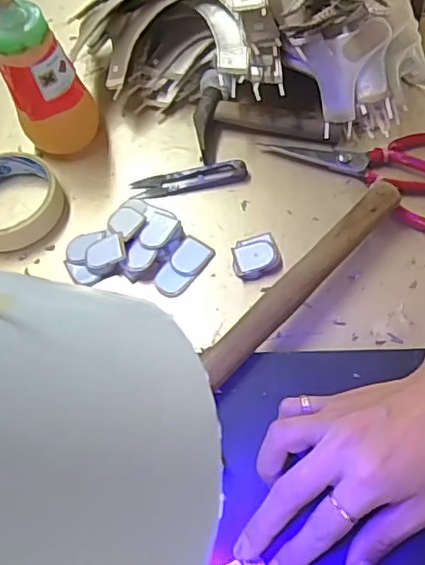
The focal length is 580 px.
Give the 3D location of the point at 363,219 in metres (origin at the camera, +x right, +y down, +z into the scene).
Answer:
(0.115, -0.048, 0.434)

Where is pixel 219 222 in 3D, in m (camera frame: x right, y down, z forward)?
(0.006, -0.050, 0.480)

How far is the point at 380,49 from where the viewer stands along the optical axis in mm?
481

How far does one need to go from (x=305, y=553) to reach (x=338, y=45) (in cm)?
38.7

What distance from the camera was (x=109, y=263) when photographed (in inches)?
18.10

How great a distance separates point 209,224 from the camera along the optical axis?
479 millimetres

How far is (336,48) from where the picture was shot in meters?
0.482

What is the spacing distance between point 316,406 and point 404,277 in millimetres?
146

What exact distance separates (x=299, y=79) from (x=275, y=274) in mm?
197

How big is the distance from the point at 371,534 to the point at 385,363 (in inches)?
4.35

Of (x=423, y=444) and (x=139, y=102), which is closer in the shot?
(x=423, y=444)

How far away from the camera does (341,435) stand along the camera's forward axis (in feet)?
1.079

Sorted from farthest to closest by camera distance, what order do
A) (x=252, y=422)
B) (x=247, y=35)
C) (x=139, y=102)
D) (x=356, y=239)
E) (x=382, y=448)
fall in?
(x=139, y=102)
(x=247, y=35)
(x=356, y=239)
(x=252, y=422)
(x=382, y=448)

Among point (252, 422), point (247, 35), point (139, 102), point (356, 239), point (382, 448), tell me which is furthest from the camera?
point (139, 102)

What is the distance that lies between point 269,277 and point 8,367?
37.5 cm

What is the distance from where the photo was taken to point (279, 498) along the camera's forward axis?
325 mm

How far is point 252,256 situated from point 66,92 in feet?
0.668

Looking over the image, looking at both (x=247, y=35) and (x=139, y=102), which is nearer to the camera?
(x=247, y=35)

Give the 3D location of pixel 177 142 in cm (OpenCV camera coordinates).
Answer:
(-3.1, -12.9, 53.3)

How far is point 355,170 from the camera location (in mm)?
488

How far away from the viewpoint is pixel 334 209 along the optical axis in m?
0.480

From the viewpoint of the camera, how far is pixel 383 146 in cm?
50.0

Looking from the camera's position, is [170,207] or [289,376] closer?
[289,376]
